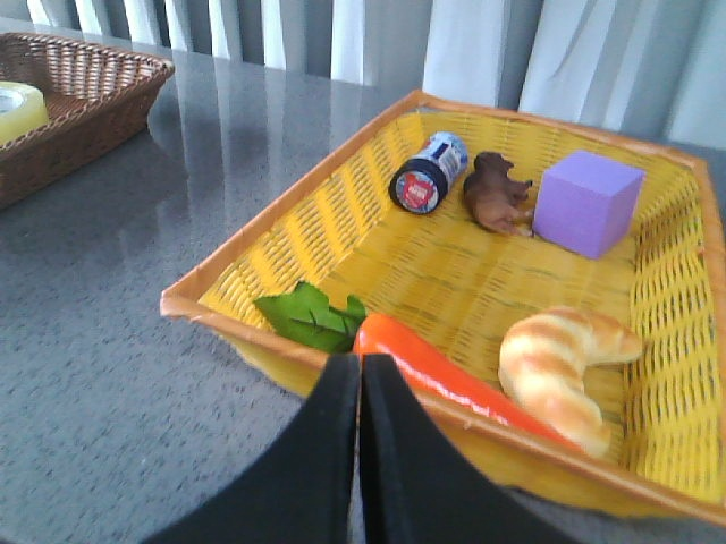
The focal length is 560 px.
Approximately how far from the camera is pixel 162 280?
17.04 inches

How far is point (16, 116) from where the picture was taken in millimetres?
523

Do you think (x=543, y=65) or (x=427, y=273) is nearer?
(x=427, y=273)

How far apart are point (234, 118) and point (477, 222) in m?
0.342

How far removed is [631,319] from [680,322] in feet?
0.160

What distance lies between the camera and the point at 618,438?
324 mm

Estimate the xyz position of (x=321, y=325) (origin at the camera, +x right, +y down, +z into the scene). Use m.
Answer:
(-0.022, 0.040, 0.330)

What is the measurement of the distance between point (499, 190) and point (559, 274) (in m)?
0.097

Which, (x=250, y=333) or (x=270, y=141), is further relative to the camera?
(x=270, y=141)

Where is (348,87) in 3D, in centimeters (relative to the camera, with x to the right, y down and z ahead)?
(-1.5, -24.1, 78.8)

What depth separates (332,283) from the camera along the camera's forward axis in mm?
424

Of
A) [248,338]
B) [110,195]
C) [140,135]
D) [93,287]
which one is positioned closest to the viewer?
[248,338]

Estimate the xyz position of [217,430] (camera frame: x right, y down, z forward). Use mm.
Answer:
(-83, 100, 326)

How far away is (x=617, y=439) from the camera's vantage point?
322 mm

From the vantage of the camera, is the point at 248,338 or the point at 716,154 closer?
the point at 248,338

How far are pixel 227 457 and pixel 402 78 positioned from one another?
636 mm

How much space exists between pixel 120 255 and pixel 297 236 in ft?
0.524

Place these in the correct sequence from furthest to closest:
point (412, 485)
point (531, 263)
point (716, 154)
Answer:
point (716, 154) → point (531, 263) → point (412, 485)

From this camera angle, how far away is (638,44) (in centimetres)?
66.7

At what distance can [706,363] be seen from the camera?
1.011 feet

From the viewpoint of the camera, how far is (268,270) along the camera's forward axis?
0.366m

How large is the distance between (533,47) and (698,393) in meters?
0.555

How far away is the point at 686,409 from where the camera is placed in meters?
0.296
